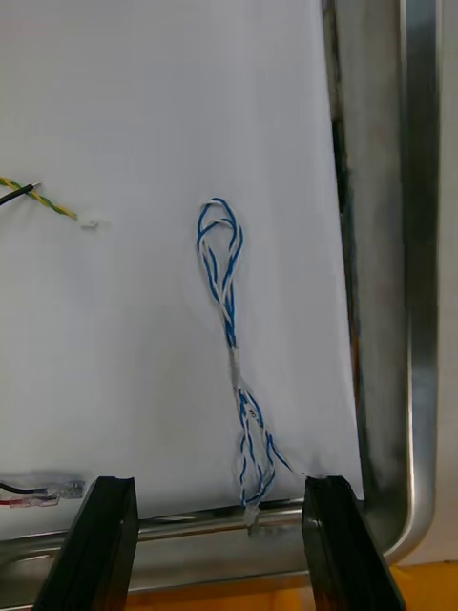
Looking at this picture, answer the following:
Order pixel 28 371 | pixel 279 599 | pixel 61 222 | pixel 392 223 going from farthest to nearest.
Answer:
pixel 279 599 > pixel 28 371 > pixel 61 222 > pixel 392 223

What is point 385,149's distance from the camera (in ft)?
0.365

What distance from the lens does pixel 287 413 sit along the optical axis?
170 mm

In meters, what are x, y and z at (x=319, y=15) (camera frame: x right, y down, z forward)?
(0.031, -0.091, 0.117)

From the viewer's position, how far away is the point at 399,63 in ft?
0.319

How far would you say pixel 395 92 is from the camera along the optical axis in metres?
0.101

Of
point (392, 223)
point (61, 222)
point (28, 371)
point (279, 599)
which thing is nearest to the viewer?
point (392, 223)

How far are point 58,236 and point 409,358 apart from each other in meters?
0.134

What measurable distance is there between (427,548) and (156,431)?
0.166 metres

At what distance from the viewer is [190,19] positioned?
0.118m

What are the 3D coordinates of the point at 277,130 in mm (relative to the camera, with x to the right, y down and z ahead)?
(19, -60, 129)

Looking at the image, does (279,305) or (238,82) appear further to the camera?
(279,305)

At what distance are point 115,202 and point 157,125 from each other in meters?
0.031

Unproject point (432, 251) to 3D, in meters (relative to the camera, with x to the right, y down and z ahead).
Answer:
(0.064, -0.016, 0.113)

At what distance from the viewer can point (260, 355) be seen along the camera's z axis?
16.0cm

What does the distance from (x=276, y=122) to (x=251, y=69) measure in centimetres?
1.8

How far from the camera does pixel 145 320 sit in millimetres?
154

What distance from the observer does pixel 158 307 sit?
15.2 cm

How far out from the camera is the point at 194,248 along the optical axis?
0.144 m

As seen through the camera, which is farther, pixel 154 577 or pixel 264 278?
pixel 154 577

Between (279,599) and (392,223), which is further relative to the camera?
(279,599)

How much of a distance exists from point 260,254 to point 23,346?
0.106 metres

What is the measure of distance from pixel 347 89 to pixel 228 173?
46 mm
